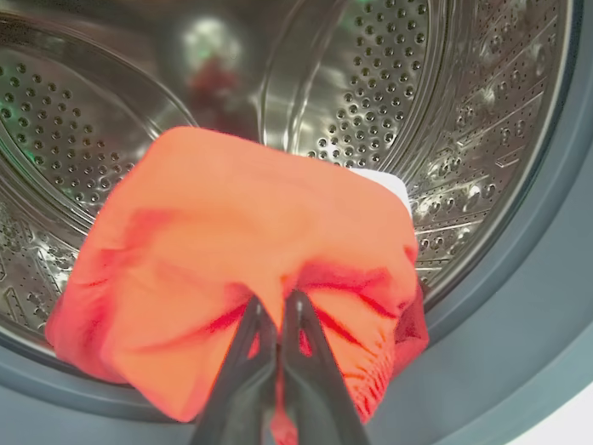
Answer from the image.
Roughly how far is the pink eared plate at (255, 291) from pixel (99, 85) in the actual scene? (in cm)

I don't see the pink eared plate anywhere in the frame.

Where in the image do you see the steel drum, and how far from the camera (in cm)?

(56, 107), 42.2 cm

